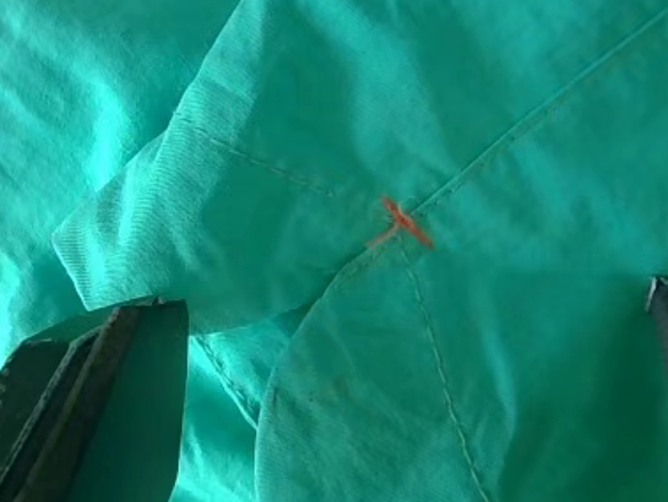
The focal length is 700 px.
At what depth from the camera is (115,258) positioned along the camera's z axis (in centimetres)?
10.0

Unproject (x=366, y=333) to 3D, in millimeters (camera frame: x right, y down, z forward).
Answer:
(5, 12, 99)

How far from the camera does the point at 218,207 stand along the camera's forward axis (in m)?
0.098

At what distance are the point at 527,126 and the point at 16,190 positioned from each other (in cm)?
8.1

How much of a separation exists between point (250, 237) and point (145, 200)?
0.61 inches

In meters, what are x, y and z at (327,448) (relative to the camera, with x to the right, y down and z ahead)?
(-0.001, 0.028, 0.097)

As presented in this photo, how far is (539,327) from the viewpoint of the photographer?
0.098m

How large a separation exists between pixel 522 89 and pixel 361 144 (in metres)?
0.024

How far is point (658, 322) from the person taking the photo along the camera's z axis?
0.309ft

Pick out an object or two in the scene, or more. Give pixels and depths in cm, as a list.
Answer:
- orange stitch (398, 223): 10.0 cm

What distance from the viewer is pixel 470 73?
0.098 metres

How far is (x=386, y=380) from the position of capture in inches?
3.87

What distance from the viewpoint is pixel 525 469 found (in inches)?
3.76

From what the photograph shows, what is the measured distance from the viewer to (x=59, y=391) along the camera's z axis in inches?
2.69
